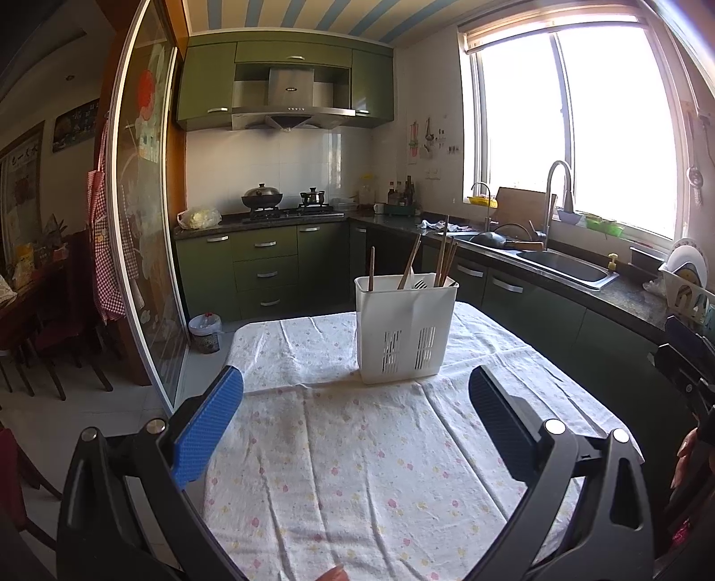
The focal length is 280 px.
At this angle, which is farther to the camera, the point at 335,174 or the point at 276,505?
the point at 335,174

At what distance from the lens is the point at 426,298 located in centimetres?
37.1

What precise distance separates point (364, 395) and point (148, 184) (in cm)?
150.6

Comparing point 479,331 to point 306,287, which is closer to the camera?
point 479,331

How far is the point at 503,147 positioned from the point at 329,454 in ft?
6.02

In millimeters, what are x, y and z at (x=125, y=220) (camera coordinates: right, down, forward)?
(-965, -306, 827)

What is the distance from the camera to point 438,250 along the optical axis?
116.4cm

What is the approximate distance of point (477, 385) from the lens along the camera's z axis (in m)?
0.09

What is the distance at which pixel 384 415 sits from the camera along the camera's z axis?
352 mm

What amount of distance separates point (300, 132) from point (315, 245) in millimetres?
1127

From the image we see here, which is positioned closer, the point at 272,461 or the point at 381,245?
the point at 272,461

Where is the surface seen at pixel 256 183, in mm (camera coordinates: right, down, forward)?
(-856, -954, 2153)

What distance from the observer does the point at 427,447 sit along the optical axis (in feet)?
0.97

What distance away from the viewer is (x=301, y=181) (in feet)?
7.60

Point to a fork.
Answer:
(419, 283)

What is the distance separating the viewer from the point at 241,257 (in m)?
1.79

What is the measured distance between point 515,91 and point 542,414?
70.38 inches

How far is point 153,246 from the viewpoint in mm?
1205
